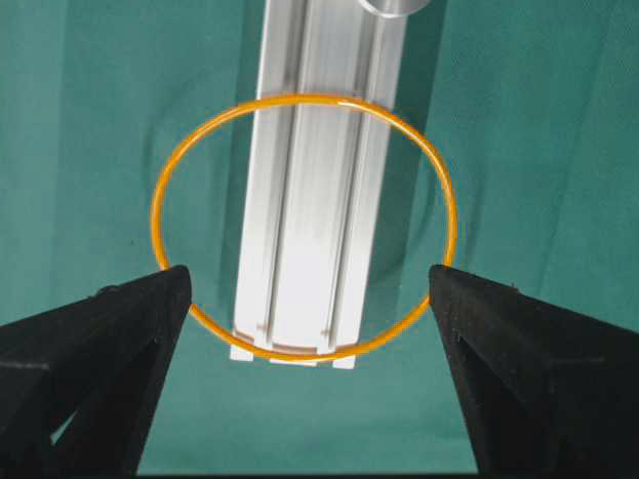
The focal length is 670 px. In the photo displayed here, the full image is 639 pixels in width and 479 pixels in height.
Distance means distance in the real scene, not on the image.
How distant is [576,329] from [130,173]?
0.260m

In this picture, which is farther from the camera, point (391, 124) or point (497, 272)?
point (497, 272)

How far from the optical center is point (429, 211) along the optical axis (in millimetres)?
340

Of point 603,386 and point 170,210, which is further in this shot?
point 170,210

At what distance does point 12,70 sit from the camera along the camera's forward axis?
29.9cm

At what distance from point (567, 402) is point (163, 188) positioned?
250 mm

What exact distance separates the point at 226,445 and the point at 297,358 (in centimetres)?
8.8

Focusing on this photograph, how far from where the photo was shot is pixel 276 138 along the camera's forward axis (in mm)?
292

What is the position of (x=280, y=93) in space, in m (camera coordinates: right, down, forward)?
(-0.017, -0.062, 0.286)

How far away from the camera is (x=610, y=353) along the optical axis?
8.8 cm

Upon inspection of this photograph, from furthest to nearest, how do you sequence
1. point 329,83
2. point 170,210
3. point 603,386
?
point 170,210 > point 329,83 > point 603,386

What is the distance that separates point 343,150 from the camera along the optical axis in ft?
0.970

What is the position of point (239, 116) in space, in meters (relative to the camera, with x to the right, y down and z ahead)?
(-0.038, -0.058, 0.317)

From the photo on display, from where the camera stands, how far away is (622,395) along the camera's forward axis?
80 millimetres

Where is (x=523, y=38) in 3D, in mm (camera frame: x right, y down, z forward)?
(97, -96, 318)

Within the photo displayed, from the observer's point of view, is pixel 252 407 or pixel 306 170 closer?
pixel 306 170

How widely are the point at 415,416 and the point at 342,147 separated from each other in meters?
0.168

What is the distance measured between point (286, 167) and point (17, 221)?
0.444 feet

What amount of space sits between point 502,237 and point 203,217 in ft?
0.505

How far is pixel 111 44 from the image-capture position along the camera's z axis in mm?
300

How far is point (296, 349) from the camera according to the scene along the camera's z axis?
0.325 metres

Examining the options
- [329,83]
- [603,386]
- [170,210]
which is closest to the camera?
[603,386]

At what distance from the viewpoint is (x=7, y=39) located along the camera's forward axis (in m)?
0.294
